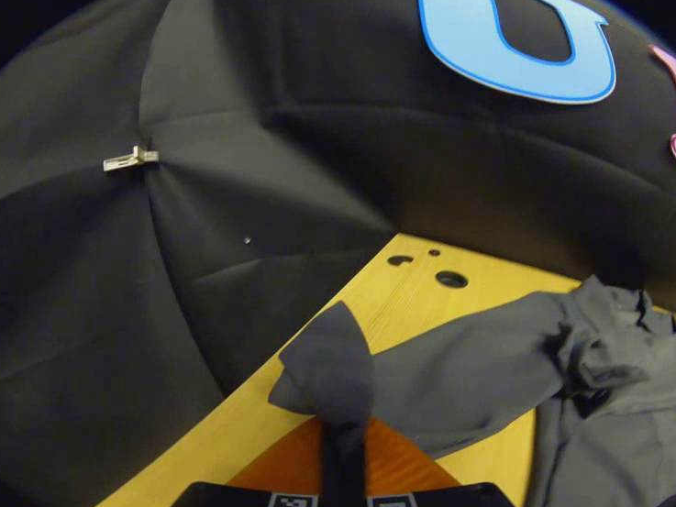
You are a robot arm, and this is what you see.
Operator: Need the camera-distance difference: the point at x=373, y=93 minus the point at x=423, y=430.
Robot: 20.7 centimeters
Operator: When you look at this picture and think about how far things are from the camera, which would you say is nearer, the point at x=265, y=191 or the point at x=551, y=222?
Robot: the point at x=551, y=222
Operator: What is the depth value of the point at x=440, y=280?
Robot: 44.4 centimeters
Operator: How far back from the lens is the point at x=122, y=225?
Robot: 41.9 centimeters
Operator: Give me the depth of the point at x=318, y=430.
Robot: 11.7 centimeters
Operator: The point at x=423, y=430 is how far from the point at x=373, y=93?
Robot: 50.4 centimeters
